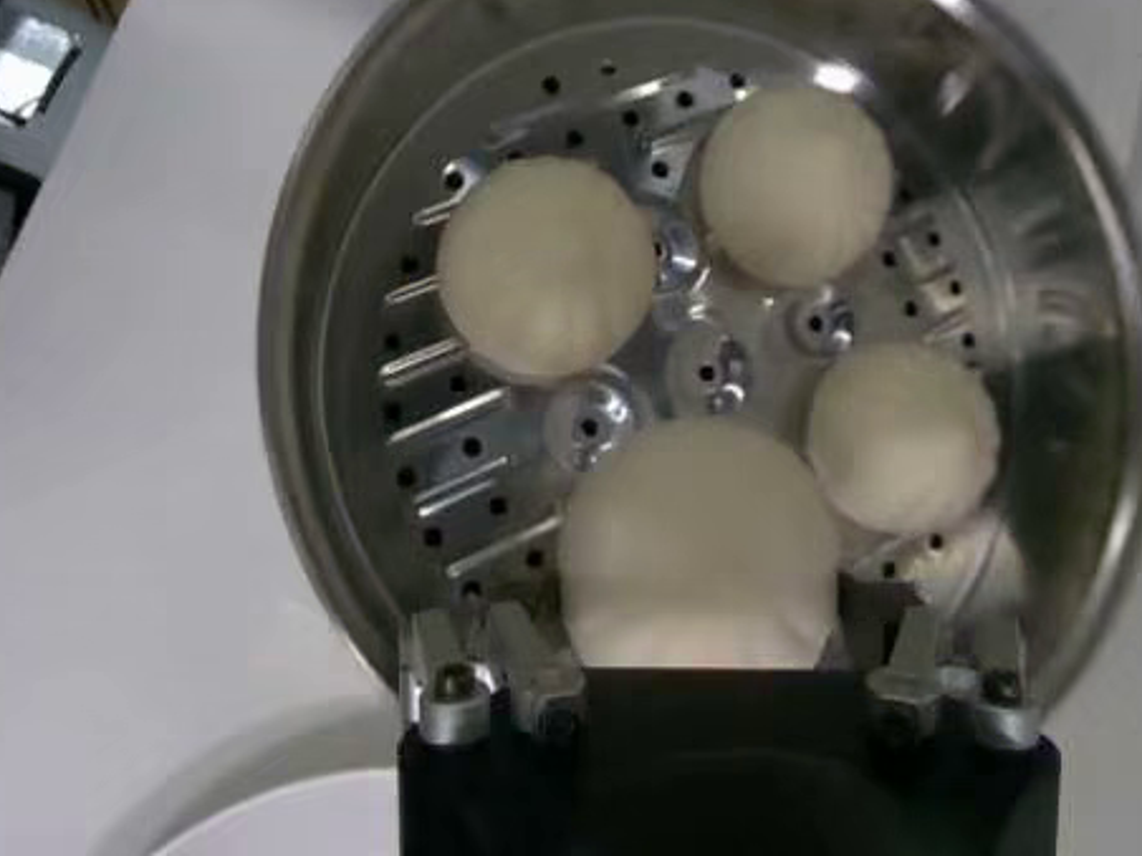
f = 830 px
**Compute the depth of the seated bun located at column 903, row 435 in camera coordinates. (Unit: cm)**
Close to 29.1 centimetres.

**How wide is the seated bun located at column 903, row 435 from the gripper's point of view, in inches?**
Roughly 2.7 inches.

